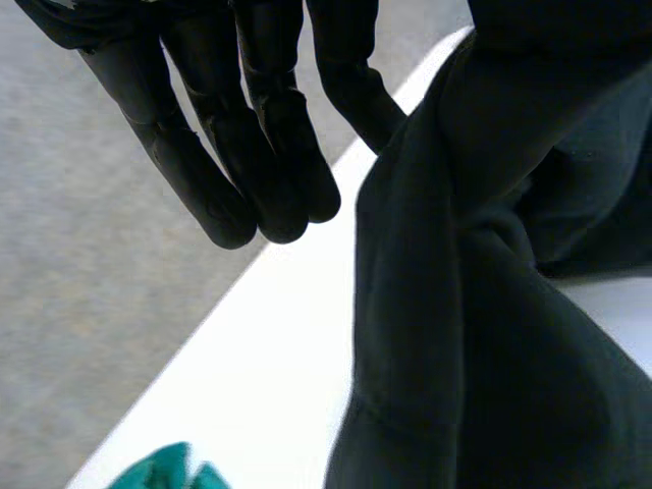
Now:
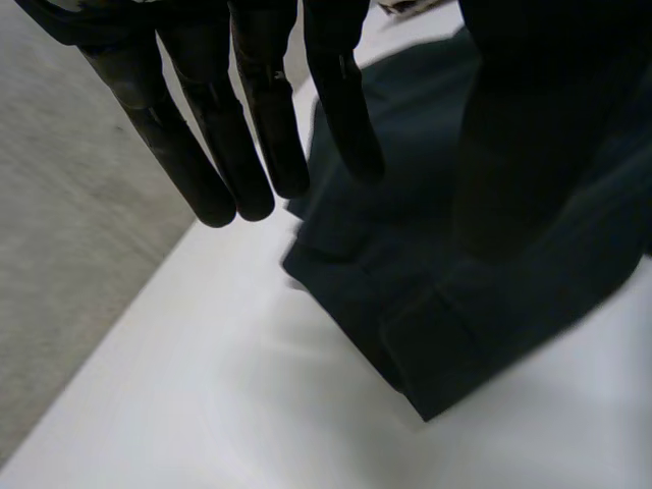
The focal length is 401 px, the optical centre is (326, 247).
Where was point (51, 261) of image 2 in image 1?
[202, 236]
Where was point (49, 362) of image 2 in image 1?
[197, 300]
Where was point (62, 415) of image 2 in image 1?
[206, 334]
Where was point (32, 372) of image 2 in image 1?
[188, 305]
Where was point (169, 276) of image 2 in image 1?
[275, 253]
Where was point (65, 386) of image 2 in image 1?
[205, 317]
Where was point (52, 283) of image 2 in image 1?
[202, 250]
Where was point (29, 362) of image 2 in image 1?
[187, 298]
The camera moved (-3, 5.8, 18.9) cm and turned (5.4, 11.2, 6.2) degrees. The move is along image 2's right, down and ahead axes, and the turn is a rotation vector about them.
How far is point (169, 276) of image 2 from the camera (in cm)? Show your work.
In image 1: (275, 253)
Lens distortion: small
Without the rotation = (275, 253) rotated by (-5.4, -11.2, -6.2) degrees = (195, 302)
Parallax in x = 195 − 169 = 26 px
Pixels from centre = 195 − 326 = -131 px
Depth = (focal length × move right − pixels from centre × move ahead) / parallax = (401 × (-3) − (-131) × 18.9) / 26 = (-1203 − (-2475.9)) / 26 = 1272.9 / 26 = 49.0 cm
